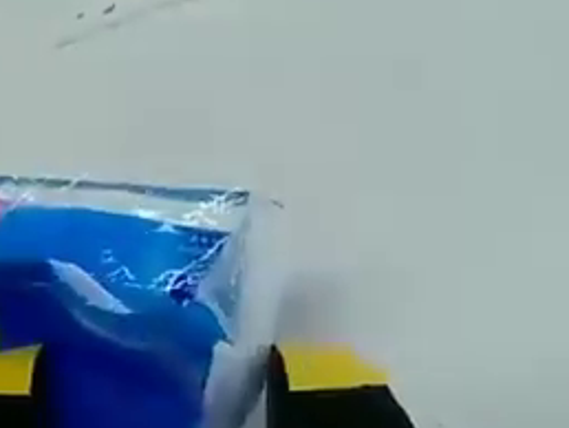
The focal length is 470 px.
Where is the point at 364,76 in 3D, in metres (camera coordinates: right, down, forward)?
(0.043, -0.067, 0.227)

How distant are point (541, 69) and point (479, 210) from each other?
88 mm

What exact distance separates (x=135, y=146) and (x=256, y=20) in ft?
0.369

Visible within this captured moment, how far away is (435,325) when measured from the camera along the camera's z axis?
0.510 feet

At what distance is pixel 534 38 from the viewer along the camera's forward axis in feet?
0.685

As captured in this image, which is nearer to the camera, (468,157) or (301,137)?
(468,157)

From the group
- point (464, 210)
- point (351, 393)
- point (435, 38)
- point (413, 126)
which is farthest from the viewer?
point (435, 38)

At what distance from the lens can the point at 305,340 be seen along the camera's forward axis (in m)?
0.165

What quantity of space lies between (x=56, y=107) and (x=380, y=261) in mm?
241

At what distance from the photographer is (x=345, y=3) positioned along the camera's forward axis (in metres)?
0.263

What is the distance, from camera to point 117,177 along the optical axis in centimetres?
23.3

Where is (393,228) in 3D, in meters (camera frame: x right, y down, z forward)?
(0.043, 0.006, 0.179)

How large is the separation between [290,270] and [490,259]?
3.06 inches

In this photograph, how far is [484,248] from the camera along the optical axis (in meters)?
0.165

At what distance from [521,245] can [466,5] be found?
0.147 metres

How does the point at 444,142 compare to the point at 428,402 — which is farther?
the point at 444,142

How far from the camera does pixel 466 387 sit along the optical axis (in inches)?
5.54

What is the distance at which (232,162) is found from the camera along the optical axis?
8.63 inches

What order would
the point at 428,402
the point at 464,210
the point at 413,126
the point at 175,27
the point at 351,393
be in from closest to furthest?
the point at 351,393, the point at 428,402, the point at 464,210, the point at 413,126, the point at 175,27

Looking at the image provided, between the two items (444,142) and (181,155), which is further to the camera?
(181,155)

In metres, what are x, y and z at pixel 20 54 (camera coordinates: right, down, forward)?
(-0.235, -0.145, 0.355)

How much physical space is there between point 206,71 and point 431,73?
12.9cm

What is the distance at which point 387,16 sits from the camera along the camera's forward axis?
0.812ft
